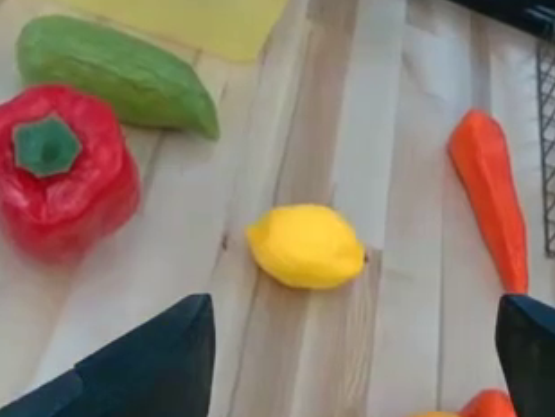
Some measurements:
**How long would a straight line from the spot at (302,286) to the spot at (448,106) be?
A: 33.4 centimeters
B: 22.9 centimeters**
B: 22.9 centimeters

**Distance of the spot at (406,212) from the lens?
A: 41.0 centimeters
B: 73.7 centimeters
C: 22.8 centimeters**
A: 41.0 centimeters

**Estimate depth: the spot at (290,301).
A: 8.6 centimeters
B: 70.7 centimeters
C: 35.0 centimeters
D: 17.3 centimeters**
C: 35.0 centimeters

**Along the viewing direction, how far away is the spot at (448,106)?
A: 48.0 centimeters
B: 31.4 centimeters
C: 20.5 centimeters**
A: 48.0 centimeters

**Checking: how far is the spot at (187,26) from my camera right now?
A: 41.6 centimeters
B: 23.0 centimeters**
A: 41.6 centimeters

